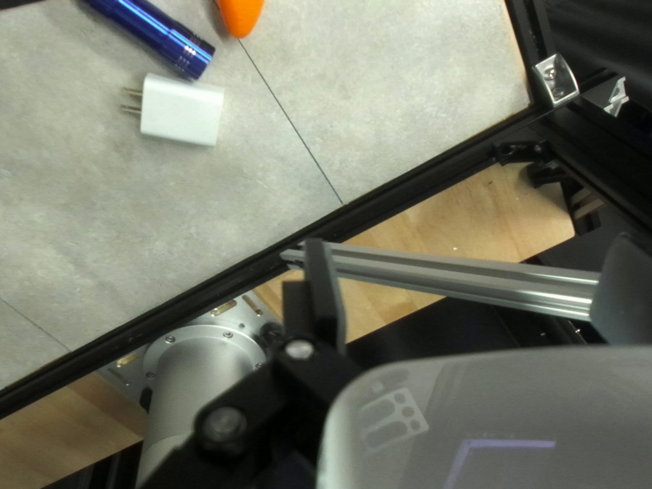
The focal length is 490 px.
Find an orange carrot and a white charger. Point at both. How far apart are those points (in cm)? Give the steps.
Orange carrot: at (239, 24), depth ≈ 30.1 cm
White charger: at (179, 111), depth ≈ 32.5 cm
Difference in the image plane ≈ 6.3 cm
Depth difference = 32.5 - 30.1 = 2.4 cm
Distance = √(difference in the image plane² + depth difference²) = √(6.3² + 2.4²) = 6.7 cm
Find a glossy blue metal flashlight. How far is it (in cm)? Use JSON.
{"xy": [188, 51], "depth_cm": 30.9}
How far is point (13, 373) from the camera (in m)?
0.488
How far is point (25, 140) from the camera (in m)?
0.355
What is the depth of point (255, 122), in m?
0.359
